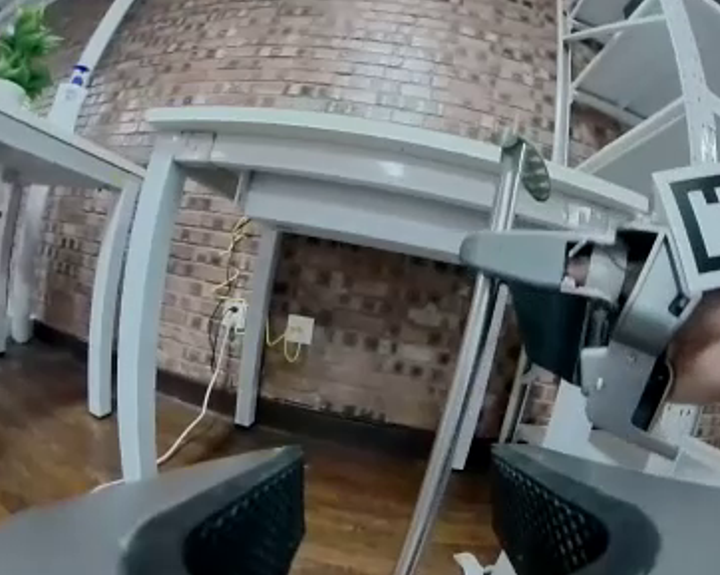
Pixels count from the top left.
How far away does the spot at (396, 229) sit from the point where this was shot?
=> 18.1 inches
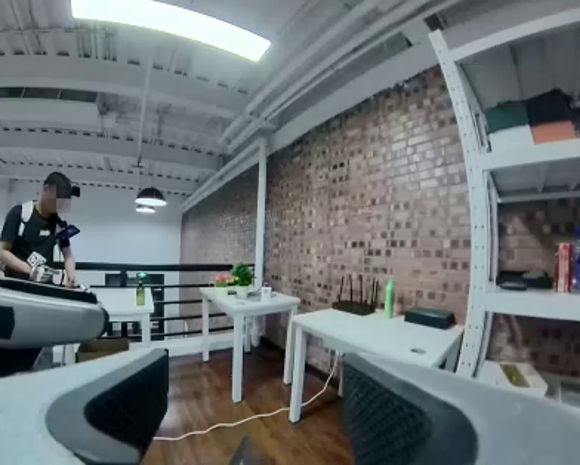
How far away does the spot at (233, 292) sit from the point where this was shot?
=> 69.6 inches
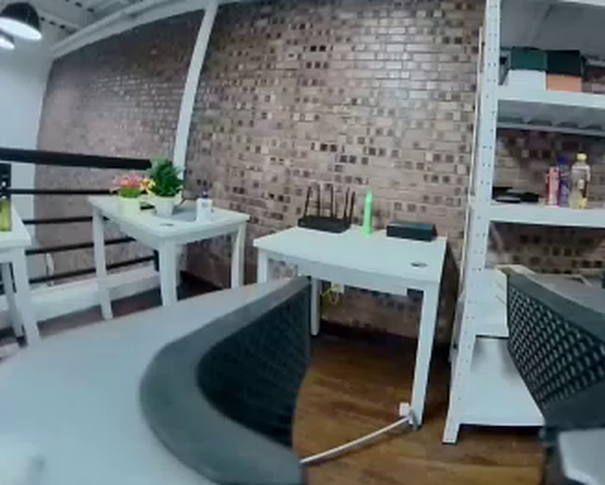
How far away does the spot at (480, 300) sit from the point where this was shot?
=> 34.0 inches
